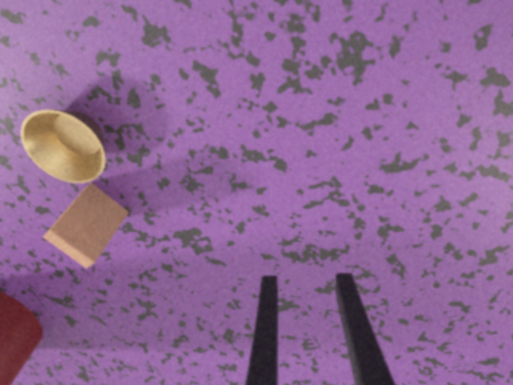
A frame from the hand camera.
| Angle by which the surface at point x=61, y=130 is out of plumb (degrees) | 89 |
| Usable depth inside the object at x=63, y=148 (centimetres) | 1.8 |
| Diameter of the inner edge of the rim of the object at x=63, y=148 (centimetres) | 5.4 |
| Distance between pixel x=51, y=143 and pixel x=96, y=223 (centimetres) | 6.5 |
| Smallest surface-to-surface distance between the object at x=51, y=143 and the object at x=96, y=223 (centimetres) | 1.5 |
